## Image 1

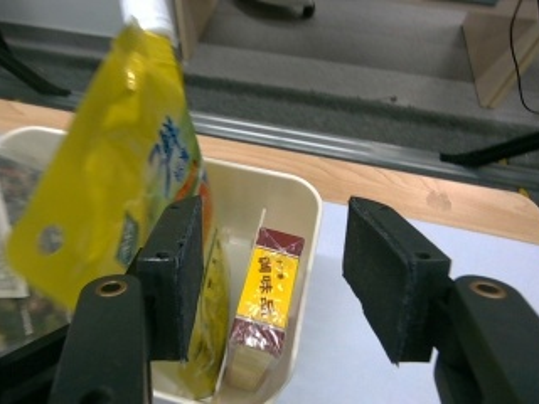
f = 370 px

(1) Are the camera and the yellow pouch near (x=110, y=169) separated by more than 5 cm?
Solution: yes
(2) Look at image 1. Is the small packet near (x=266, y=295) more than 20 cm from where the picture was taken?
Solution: no
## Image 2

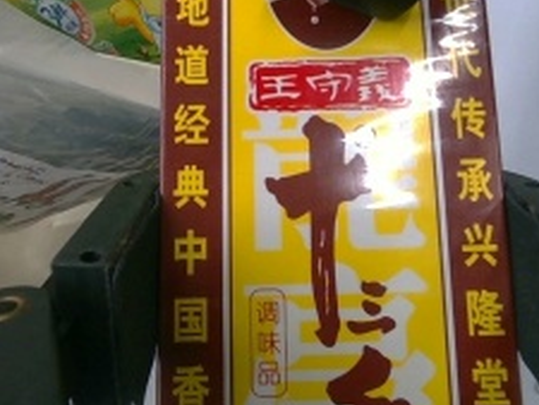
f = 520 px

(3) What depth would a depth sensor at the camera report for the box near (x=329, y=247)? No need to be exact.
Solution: approximately 8 cm
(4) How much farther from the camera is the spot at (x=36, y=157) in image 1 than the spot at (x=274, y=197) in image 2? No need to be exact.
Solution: 19 cm
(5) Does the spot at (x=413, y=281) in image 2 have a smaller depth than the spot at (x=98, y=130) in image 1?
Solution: yes
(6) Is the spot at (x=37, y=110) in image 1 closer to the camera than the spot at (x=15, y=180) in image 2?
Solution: no
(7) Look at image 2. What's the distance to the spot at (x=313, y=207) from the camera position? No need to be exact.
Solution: approximately 8 cm
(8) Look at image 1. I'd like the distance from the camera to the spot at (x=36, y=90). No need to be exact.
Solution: approximately 127 cm
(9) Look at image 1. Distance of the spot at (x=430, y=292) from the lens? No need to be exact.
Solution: approximately 7 cm
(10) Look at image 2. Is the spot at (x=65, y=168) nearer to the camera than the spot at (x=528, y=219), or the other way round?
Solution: the spot at (x=528, y=219)
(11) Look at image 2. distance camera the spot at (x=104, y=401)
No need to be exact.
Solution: approximately 7 cm
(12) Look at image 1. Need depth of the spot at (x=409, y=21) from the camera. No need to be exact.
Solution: approximately 169 cm
